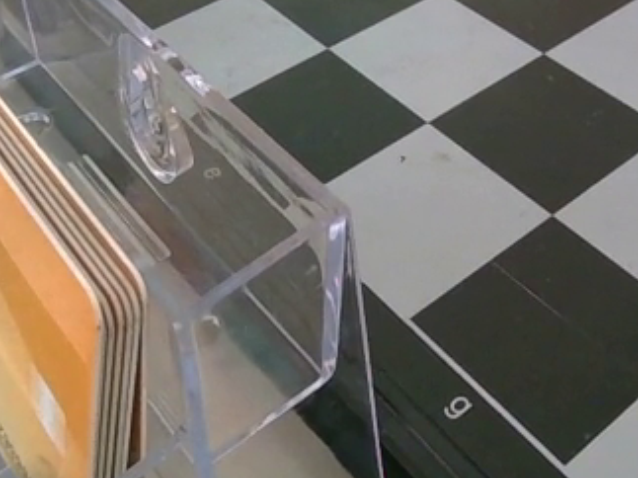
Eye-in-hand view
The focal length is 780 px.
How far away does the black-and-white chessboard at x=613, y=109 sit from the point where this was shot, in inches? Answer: 7.0
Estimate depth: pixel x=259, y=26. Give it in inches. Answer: 8.5
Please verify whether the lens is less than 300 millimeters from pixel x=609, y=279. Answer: yes
